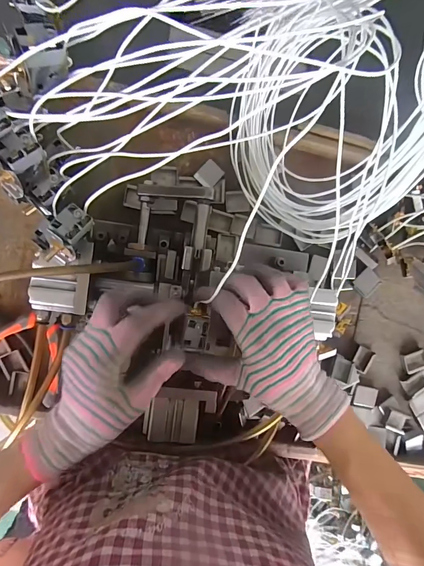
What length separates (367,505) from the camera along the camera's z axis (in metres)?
0.310

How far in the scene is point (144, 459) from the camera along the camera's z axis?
0.331 metres

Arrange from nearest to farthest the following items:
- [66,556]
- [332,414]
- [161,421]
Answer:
[66,556]
[332,414]
[161,421]

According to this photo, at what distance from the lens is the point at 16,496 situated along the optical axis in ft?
0.935

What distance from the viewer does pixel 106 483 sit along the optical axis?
30.8 centimetres

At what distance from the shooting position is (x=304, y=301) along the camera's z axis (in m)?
0.318

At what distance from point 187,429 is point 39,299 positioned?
206mm

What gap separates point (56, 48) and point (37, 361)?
0.286 meters

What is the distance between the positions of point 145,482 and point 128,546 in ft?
0.276

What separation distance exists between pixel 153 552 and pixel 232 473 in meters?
0.118

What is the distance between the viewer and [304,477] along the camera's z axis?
47.4 centimetres

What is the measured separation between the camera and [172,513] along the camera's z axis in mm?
260

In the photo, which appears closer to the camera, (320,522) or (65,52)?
(65,52)

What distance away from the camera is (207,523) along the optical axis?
10.50 inches

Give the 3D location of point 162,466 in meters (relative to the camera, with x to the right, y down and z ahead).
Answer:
(-0.046, 0.170, 0.326)

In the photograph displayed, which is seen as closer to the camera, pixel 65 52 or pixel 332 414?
pixel 65 52

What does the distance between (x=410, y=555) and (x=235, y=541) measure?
0.165 meters

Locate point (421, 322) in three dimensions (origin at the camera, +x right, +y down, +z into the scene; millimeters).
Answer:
(296, 55, 493)

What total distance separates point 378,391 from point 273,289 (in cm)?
28.7

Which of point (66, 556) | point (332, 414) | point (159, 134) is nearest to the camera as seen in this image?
point (66, 556)

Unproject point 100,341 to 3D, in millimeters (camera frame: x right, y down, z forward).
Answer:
(-90, 47, 282)

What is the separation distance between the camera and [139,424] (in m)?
0.396
